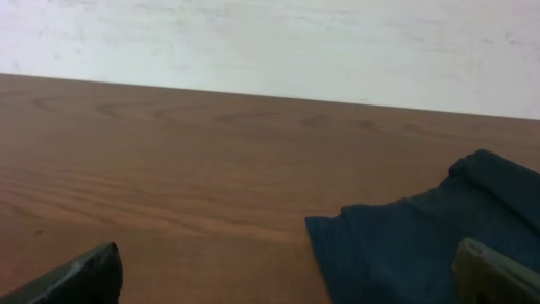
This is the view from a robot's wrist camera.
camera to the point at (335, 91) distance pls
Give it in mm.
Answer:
580 millimetres.
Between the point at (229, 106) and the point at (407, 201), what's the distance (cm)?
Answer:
32.0 centimetres.
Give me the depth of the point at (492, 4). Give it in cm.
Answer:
47.7 centimetres.
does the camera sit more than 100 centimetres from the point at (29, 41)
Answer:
No.
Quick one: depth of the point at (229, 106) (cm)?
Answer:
56.4 centimetres.
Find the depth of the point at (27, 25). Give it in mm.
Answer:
597 millimetres.
